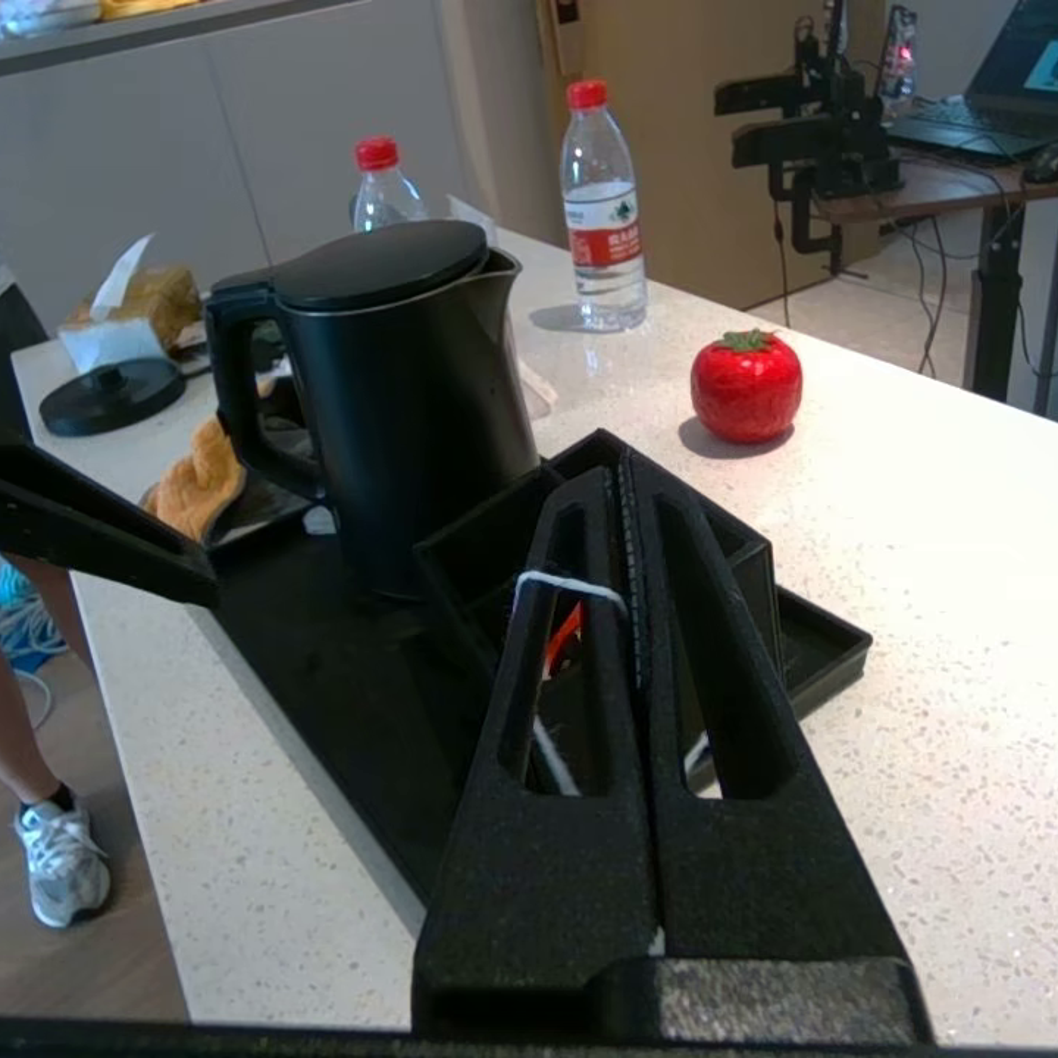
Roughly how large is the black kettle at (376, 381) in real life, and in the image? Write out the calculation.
Physical span ≈ 21.0 cm
Endpoints: (354, 236), (409, 599)
Span in pixels = √((409 − 354)² + (599 − 236)²) = 367 px
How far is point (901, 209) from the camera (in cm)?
119.3
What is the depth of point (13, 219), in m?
2.038
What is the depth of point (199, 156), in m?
2.185
